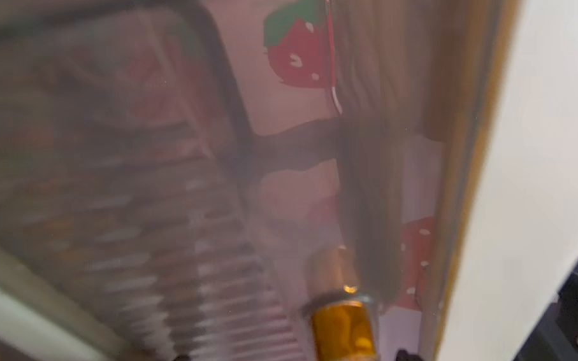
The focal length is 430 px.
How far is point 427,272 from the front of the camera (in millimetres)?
95

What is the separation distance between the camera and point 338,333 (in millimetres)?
100

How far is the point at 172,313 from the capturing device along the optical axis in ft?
0.33

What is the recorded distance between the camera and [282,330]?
0.11 meters

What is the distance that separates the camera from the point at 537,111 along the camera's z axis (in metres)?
0.05

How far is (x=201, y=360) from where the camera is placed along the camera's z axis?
4.65 inches

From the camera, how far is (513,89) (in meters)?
0.05

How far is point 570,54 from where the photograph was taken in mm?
44
